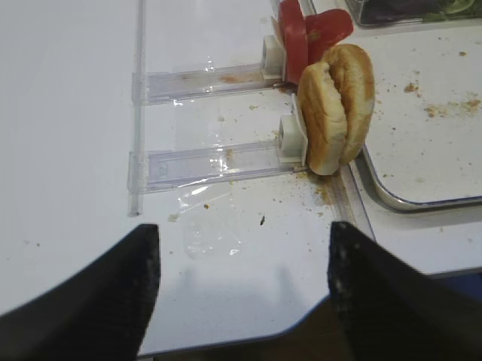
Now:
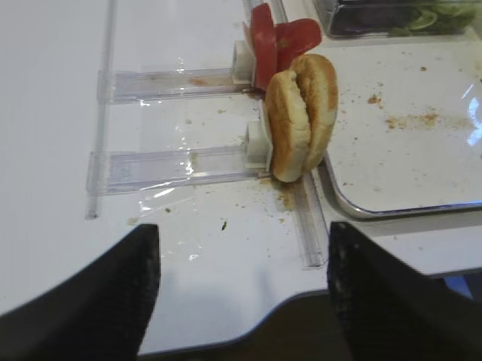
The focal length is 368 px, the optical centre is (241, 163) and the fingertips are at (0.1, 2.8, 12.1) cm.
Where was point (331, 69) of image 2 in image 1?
[366, 58]
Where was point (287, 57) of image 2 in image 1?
[318, 49]
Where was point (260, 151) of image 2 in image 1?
[294, 145]
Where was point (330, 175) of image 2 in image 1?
[369, 167]
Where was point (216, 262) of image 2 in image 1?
[256, 257]
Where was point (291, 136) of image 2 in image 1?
[327, 128]
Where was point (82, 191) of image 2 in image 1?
[123, 190]
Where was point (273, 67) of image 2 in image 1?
[305, 60]
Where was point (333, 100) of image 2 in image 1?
[369, 89]
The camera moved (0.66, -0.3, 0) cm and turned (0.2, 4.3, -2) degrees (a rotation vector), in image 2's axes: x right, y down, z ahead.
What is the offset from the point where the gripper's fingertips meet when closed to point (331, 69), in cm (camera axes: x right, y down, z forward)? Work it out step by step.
Same point in image 1: (366, 58)
Lens distortion: small
Corrected for the turn = (366, 58) rotated by (-0.2, -4.3, 2) degrees = (339, 66)
Shift in x = 339 - 331 = 8 px, too small to triangulate
Depth ≈ 25.7 cm
Right of the camera = (x - centre x) · depth / focal length = (331 - 241) · 25.7 / 368 = 6.3 cm
Down from the camera = (y - centre y) · depth / focal length = (69 - 163) · 25.7 / 368 = -6.6 cm
Offset = (right, down, depth) - fingertips = (6.3, -6.6, 25.7) - (0.1, 2.8, 12.1) = (6.2, -9.4, 13.6) cm
Would closing now pinch that exact spot? no
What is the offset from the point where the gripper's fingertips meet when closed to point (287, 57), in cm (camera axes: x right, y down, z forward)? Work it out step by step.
Same point in image 1: (318, 49)
Lens distortion: small
Corrected for the turn = (318, 49) rotated by (-0.2, -4.3, 2) degrees = (293, 54)
Shift in x = 293 - 287 = 6 px, too small to triangulate
Depth ≈ 33.9 cm
Right of the camera = (x - centre x) · depth / focal length = (287 - 241) · 33.9 / 368 = 4.2 cm
Down from the camera = (y - centre y) · depth / focal length = (57 - 163) · 33.9 / 368 = -9.8 cm
Offset = (right, down, depth) - fingertips = (4.2, -9.8, 33.9) - (0.1, 2.8, 12.1) = (4.1, -12.6, 21.8) cm
Would closing now pinch that exact spot? no
